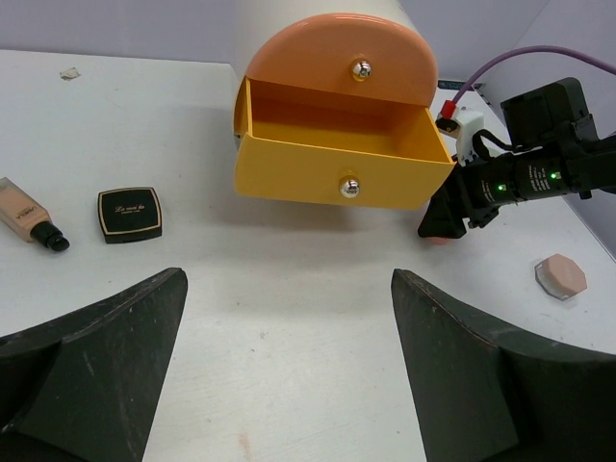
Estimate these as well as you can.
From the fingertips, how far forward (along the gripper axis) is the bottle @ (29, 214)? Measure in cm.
approx. 17.8 cm
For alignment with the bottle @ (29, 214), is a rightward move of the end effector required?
no
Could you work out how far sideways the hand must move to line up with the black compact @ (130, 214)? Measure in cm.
left: 19.2 cm
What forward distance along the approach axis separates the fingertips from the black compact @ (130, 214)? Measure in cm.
approx. 20.9 cm
